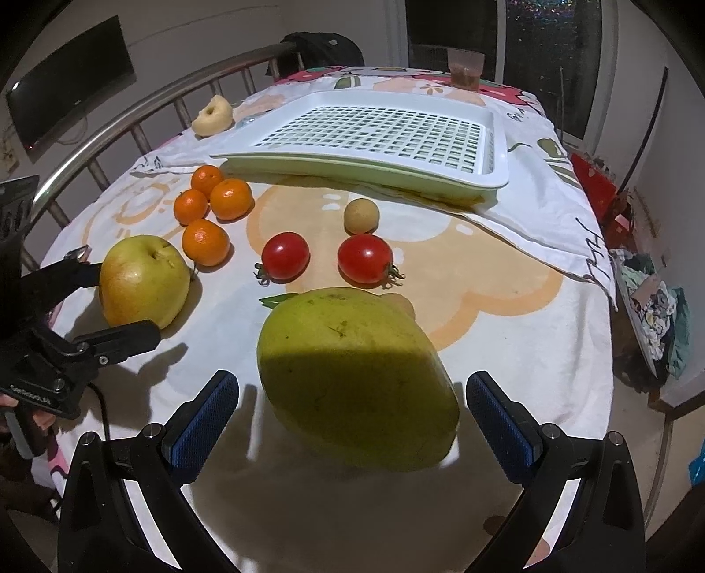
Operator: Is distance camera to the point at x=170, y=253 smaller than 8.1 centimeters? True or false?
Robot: False
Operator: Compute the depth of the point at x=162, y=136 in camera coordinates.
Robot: Roughly 49.0 centimeters
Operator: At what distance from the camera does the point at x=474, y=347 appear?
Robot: Roughly 13.7 centimeters
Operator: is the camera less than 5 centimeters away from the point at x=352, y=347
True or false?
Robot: False
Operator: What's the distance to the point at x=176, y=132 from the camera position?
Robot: Roughly 52.3 centimeters
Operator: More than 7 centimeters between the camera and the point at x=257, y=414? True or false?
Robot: True
